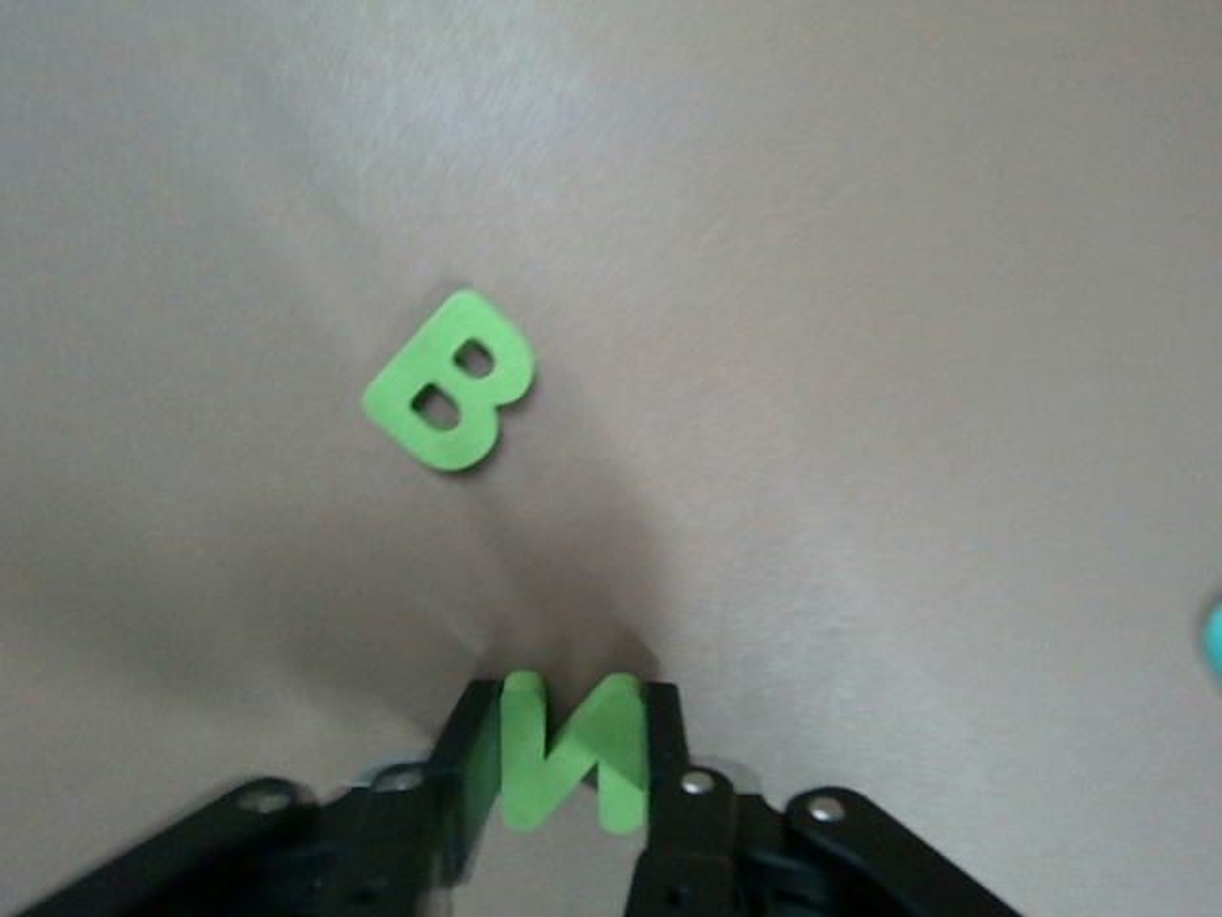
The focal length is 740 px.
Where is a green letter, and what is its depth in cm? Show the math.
Pixel: (468, 319)
Opposite edges: (403, 446), (513, 326)
Size in the image = √((513 - 403)² + (446 - 326)²) = 163 px
Actual size ≈ 3.1 cm
Distance from the camera = focal length · actual size / size in the image = 740 · 3.1 / 163 = 14.1 cm
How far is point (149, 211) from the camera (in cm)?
13.6
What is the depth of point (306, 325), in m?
0.142
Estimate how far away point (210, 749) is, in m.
0.151
